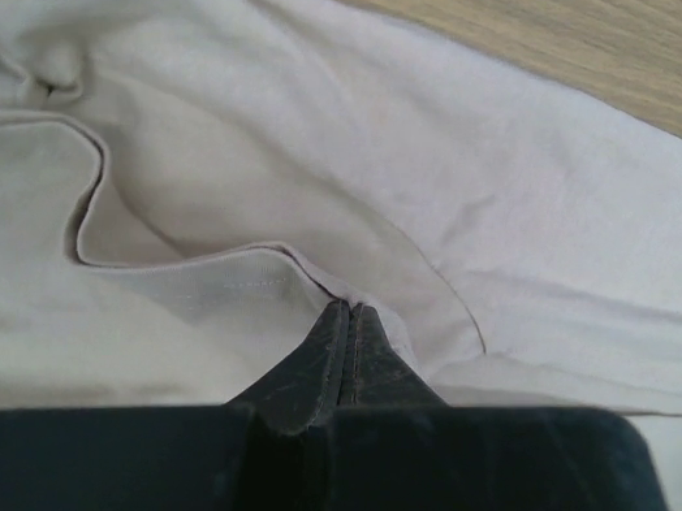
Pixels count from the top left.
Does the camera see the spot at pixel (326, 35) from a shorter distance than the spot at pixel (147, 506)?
No
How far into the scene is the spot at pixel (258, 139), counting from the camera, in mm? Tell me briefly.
191 mm, roughly.
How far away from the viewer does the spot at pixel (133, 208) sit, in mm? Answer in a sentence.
I'd estimate 195 mm.
